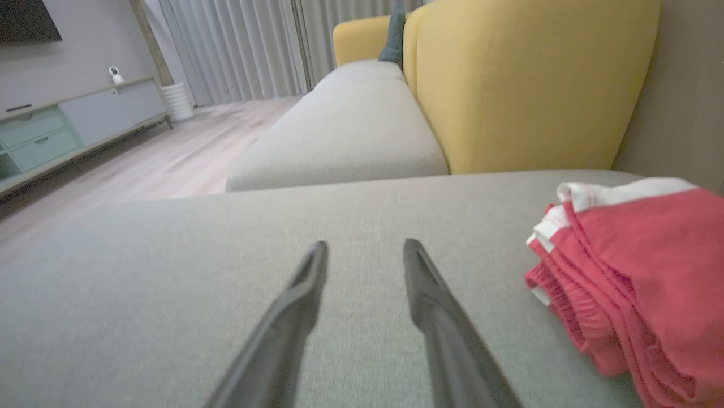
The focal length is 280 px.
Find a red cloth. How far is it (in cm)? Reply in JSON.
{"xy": [629, 271], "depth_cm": 16.8}
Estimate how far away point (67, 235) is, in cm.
46.2
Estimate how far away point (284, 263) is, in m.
0.31
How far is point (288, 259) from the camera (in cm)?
31.4
